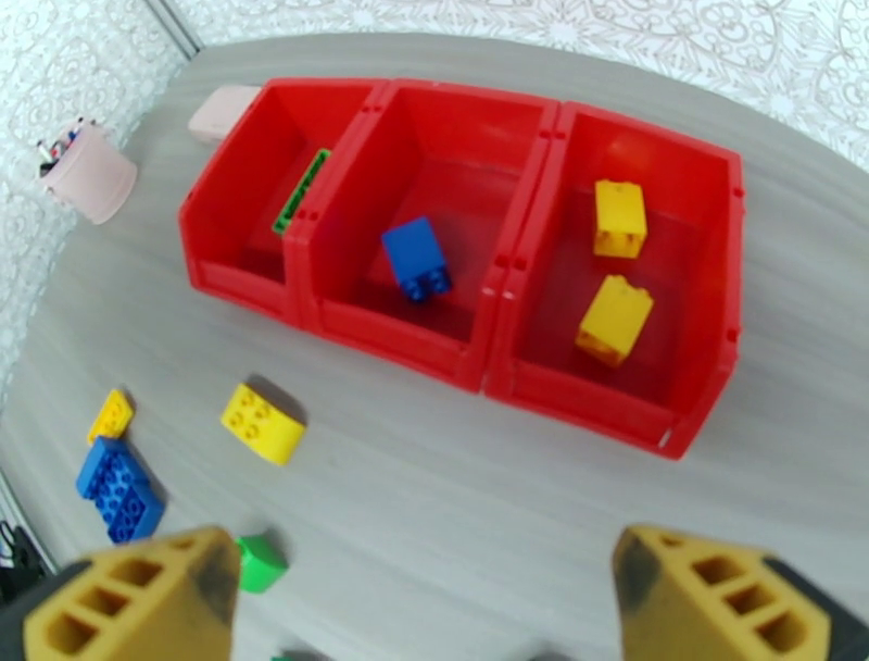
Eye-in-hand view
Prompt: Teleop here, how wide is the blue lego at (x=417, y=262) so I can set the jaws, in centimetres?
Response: About 3.2 centimetres, judging by the image.

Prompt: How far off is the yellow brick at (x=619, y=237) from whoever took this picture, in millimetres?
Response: 263 millimetres or so.

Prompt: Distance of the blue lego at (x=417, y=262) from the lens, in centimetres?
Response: It's roughly 27.8 centimetres from the lens.

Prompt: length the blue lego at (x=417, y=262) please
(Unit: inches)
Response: Maybe 1.9 inches.

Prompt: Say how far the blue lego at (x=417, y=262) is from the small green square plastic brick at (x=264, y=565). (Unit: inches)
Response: Approximately 8.6 inches.

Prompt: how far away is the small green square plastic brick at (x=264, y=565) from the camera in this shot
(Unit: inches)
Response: Looks like 9.8 inches.

